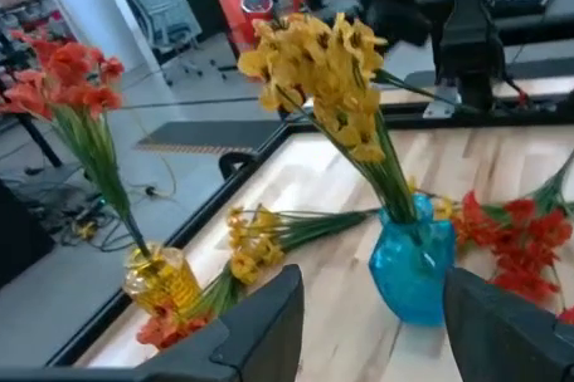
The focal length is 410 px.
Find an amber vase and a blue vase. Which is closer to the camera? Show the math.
Amber vase: pixel (161, 285), depth ≈ 44.9 cm
Blue vase: pixel (413, 253), depth ≈ 34.9 cm
Compare the depths: 34.9 < 44.9
Closer to the camera: blue vase
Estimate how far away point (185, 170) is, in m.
2.942
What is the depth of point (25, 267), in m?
2.432
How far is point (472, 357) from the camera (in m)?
0.088
